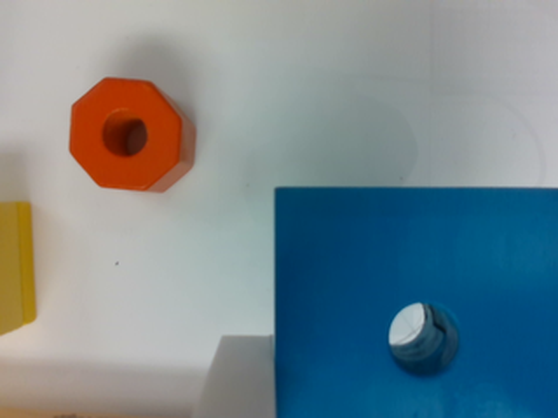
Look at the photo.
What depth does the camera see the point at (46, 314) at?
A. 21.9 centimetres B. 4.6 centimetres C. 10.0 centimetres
A.
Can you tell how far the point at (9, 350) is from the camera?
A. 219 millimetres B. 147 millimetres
A.
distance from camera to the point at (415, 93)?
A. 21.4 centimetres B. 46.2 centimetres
A.
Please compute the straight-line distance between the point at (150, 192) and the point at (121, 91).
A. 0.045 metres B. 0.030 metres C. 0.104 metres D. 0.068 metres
A.
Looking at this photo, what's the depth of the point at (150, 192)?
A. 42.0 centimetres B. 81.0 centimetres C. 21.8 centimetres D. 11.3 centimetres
C.
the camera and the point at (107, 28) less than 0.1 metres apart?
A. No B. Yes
A.
